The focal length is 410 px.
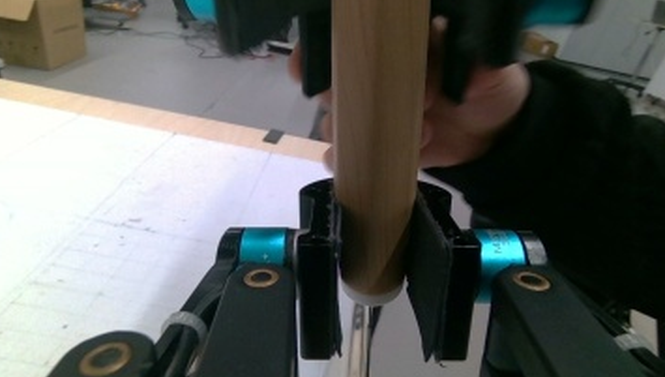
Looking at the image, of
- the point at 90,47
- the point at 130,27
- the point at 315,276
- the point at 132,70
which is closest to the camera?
the point at 315,276

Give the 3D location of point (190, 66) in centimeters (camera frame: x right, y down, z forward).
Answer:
(-97.8, -83.6, 279.8)

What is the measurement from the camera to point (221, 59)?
10.110 ft

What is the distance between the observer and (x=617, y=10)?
3.730 metres

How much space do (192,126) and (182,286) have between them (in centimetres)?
32.8

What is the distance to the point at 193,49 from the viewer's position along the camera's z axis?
315.1 centimetres

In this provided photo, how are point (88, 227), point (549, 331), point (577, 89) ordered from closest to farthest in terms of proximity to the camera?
1. point (549, 331)
2. point (577, 89)
3. point (88, 227)

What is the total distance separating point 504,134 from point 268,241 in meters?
0.209

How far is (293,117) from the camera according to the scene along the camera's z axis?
2362mm

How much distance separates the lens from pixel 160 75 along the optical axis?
2.526 meters

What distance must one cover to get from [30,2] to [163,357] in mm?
2702

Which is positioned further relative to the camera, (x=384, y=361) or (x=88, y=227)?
(x=88, y=227)

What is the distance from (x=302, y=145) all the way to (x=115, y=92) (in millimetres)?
2011

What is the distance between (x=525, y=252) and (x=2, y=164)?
0.496 metres

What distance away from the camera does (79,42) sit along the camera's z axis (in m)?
2.511

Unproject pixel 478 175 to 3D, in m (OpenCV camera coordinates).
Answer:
(0.095, -0.008, 0.264)

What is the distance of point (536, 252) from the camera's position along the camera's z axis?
0.080 metres

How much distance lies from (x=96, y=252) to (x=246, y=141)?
0.282 m

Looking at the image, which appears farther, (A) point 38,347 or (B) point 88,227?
(B) point 88,227

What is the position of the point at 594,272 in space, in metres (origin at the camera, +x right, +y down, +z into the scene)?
(0.188, 0.060, 0.288)

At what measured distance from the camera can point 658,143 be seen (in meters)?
0.264

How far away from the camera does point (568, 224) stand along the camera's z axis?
0.902 ft

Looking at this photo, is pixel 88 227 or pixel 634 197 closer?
pixel 634 197
